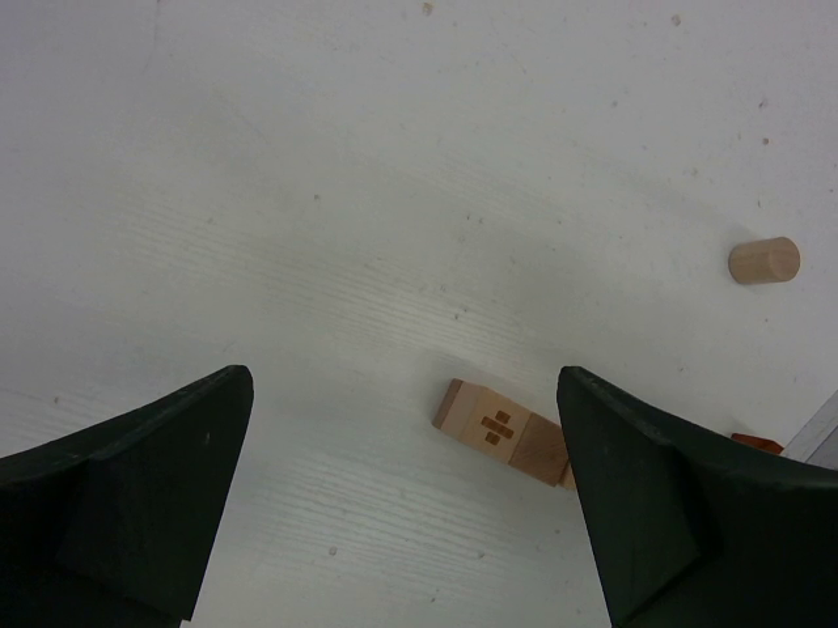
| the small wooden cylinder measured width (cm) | 2.7 |
